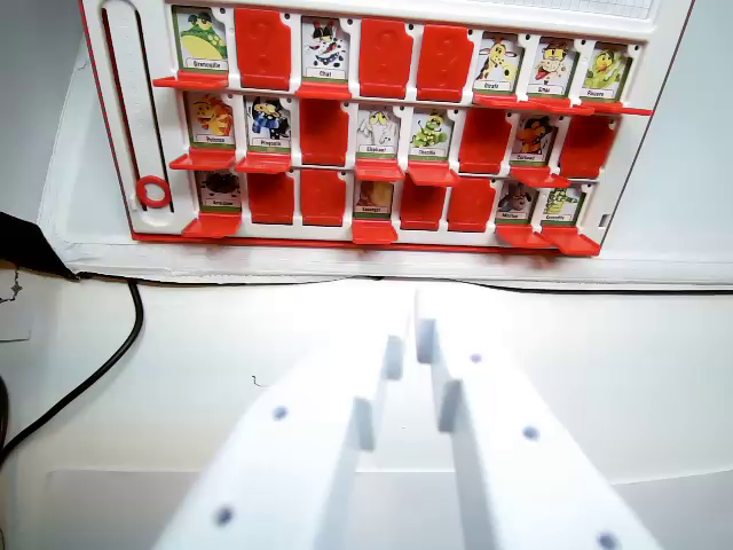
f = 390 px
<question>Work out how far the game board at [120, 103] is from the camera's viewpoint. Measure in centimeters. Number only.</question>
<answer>21.5</answer>
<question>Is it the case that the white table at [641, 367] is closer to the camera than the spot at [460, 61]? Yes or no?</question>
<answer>no</answer>
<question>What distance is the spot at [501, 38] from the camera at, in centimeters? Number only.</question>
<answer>21.6</answer>
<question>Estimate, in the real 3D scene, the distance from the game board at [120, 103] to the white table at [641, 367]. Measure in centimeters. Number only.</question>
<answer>35.4</answer>
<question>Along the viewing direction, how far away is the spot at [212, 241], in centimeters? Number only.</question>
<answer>26.1</answer>
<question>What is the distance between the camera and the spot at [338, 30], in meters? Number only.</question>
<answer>0.208</answer>
